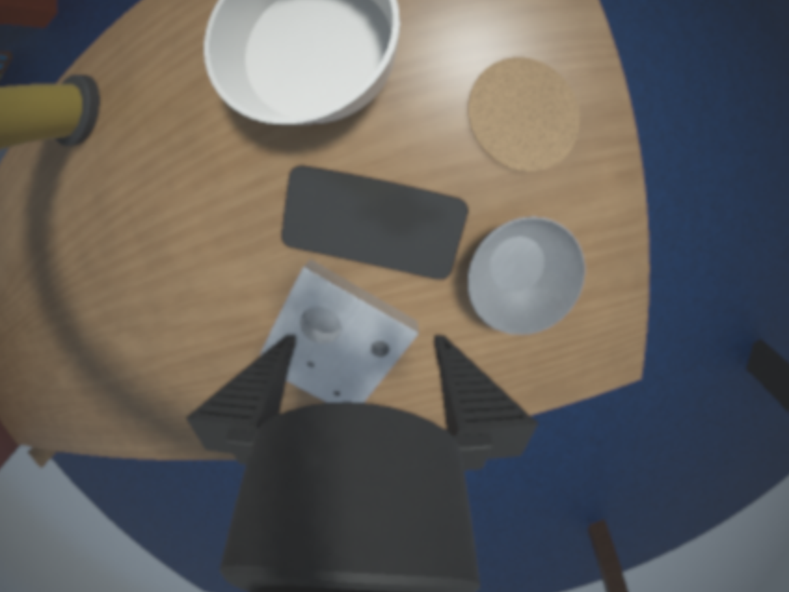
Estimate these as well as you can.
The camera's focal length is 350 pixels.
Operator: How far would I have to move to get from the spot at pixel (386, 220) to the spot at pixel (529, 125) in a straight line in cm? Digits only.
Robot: 15.2
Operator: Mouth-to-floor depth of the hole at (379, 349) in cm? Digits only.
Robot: 1.6
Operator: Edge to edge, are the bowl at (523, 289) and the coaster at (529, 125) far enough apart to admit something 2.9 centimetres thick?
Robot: Yes
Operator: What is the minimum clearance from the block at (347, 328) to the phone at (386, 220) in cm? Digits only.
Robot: 0.9
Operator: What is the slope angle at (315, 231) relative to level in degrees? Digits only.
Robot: 0
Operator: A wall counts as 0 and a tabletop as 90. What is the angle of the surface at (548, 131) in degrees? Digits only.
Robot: 90
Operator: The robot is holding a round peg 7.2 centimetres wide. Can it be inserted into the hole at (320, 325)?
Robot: No
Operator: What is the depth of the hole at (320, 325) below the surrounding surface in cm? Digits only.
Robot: 2.0
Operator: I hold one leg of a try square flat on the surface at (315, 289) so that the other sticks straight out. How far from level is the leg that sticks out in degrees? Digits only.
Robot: 89
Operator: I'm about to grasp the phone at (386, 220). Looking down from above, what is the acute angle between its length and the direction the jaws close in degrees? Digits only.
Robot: 12
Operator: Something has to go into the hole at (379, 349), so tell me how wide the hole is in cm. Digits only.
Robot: 1.9
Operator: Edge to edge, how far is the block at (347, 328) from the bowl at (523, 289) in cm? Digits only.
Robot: 6.1
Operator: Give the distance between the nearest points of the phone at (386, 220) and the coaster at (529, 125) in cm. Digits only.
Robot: 4.6
